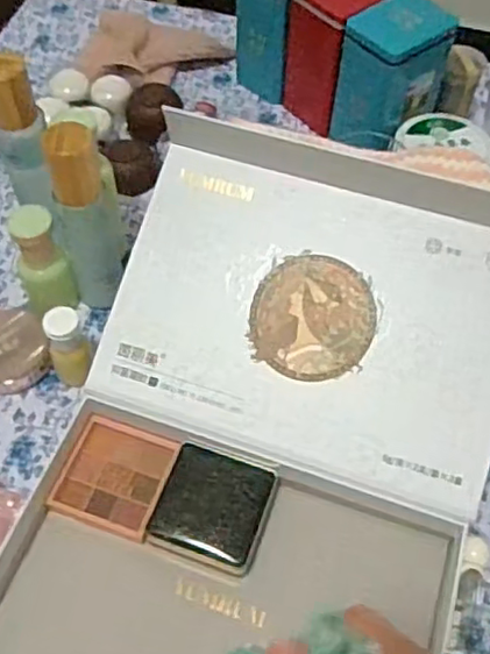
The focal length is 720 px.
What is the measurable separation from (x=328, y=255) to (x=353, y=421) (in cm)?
11.9

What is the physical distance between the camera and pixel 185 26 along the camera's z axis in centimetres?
84.8

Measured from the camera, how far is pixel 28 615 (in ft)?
1.60

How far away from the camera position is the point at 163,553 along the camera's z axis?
497mm

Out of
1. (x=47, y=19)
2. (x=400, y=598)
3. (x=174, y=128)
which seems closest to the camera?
(x=400, y=598)

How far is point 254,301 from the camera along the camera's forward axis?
52.1 centimetres

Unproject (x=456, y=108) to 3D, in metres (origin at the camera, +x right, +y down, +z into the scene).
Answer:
(0.211, -0.218, 0.721)

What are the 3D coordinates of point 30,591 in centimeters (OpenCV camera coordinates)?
(-14.5, 18.0, 49.1)

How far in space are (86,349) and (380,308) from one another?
22.4 cm

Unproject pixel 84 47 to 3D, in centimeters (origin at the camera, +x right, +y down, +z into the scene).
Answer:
(-18.3, -32.0, 81.8)

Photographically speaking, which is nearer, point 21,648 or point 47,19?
point 21,648

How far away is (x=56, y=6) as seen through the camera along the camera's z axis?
0.87 meters

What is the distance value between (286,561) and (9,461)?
218 mm

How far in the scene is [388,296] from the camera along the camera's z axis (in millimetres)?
509

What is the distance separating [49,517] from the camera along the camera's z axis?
504mm

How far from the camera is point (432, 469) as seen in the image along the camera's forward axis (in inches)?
19.21

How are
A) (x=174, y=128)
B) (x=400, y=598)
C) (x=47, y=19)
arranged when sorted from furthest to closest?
(x=47, y=19) → (x=174, y=128) → (x=400, y=598)

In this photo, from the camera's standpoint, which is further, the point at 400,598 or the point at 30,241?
the point at 30,241

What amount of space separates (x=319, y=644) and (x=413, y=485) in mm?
238

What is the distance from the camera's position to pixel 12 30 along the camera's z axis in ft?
2.76

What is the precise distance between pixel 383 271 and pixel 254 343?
105 millimetres

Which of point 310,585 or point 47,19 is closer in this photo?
point 310,585
